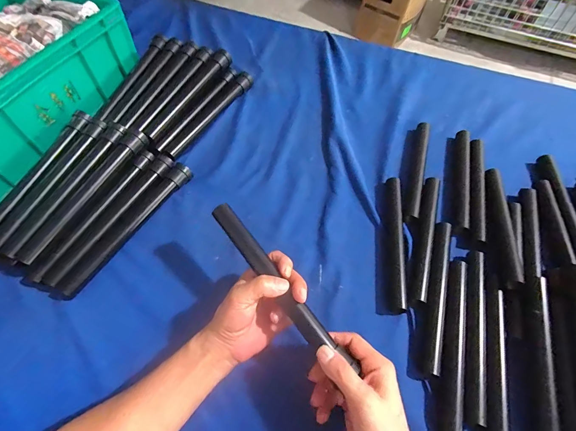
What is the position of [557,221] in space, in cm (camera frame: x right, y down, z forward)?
(41.6, 0.9, 47.1)

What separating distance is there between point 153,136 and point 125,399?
391mm

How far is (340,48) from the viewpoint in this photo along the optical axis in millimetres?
719

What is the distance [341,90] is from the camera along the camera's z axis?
0.639 metres

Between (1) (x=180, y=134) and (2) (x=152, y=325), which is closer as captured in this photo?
(2) (x=152, y=325)

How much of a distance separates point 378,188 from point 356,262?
0.141 meters

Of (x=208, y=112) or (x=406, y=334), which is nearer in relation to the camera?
(x=406, y=334)

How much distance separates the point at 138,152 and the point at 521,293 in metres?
0.600

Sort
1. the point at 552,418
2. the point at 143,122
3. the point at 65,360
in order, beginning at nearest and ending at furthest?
the point at 552,418 < the point at 65,360 < the point at 143,122

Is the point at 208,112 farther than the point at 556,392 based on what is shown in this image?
Yes

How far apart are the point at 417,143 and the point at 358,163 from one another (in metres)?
0.126

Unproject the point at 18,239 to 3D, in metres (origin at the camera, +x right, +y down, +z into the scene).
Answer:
(-0.368, 0.033, 0.418)

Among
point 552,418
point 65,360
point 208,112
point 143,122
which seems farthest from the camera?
point 208,112

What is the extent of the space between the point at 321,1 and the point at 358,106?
1.919m

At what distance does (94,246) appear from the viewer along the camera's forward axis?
0.441 metres

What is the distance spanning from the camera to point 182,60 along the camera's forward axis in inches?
23.85

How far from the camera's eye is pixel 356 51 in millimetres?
719

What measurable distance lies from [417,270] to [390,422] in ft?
0.689

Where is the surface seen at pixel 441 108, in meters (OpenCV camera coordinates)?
(0.313, -0.219, 0.624)

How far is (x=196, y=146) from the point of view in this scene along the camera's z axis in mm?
556

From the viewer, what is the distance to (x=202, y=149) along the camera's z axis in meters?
0.552

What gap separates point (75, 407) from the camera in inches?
14.04

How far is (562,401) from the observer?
0.342 m
